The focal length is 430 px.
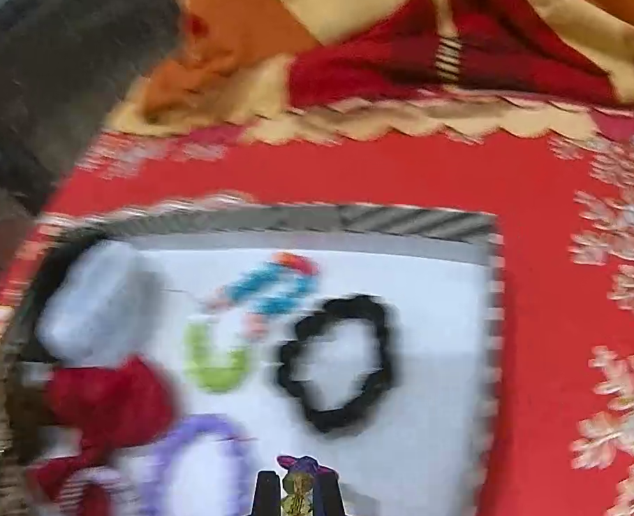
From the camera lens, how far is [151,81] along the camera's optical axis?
1.521ft

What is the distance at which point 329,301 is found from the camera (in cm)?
21.1

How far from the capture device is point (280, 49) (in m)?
0.390

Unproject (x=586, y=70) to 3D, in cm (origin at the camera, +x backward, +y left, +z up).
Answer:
(-28.0, -21.5, 17.0)

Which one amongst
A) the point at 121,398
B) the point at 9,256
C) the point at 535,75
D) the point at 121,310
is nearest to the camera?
the point at 121,398

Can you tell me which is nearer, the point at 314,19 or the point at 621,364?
the point at 621,364

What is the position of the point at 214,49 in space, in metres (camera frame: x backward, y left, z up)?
(-0.414, 0.100, 0.229)

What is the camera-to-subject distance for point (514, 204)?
240mm

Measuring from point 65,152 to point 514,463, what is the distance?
1117 millimetres

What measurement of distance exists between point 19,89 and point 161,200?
764mm

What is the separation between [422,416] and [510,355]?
0.172ft

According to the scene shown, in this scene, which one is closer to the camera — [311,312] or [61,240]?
[311,312]

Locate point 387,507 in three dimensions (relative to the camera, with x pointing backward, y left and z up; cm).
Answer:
(-15.2, -3.1, -9.9)

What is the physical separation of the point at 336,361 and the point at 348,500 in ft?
0.220

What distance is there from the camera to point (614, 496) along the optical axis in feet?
0.421

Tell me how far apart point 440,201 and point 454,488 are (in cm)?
16.6

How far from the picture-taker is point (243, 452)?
18.0 cm

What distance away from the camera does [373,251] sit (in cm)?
23.5

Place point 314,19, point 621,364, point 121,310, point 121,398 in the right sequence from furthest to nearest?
point 314,19 → point 121,310 → point 121,398 → point 621,364

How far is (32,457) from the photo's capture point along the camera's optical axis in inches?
8.42

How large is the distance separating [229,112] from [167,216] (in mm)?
165

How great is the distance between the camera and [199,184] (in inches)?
13.57

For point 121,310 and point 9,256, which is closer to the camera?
point 121,310
